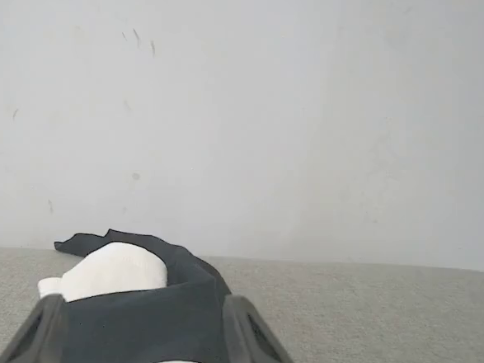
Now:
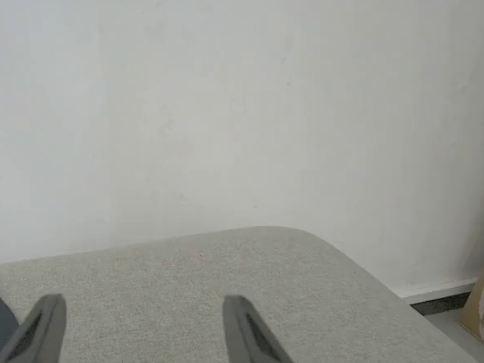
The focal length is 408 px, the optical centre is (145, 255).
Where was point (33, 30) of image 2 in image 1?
[267, 24]
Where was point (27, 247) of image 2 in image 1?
[196, 245]
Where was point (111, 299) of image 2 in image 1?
[321, 314]
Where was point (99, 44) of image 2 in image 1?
[331, 45]
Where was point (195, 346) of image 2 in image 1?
out of view
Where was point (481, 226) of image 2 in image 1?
out of view
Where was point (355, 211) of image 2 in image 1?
out of view
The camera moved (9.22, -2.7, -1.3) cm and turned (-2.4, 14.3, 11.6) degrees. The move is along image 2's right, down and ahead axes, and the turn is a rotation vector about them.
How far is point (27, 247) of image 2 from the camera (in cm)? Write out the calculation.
Match in image 1: (196, 245)
Lens distortion: small
Without the rotation = (196, 245) rotated by (2.4, -14.3, -11.6) degrees = (90, 228)
Shift in x = 90 - 27 = 63 px
Pixels from centre = 90 - 145 = -55 px
Depth = (focal length * move right - pixels from centre * move ahead) / shift = (408 * 9.22 - (-55) * (-1.3)) / 63 = (3761.76 - 71.5) / 63 = 3690.26 / 63 = 58.6 cm
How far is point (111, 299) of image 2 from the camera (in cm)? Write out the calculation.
Match in image 1: (321, 314)
Lens distortion: small
Without the rotation = (321, 314) rotated by (2.4, -14.3, -11.6) degrees = (216, 269)
Shift in x = 216 - 111 = 105 px
Pixels from centre = 216 - 145 = 71 px
Depth = (focal length * move right - pixels from centre * move ahead) / shift = (408 * 9.22 - 71 * (-1.3)) / 105 = (3761.76 - (-92.3)) / 105 = 3854.06 / 105 = 36.7 cm
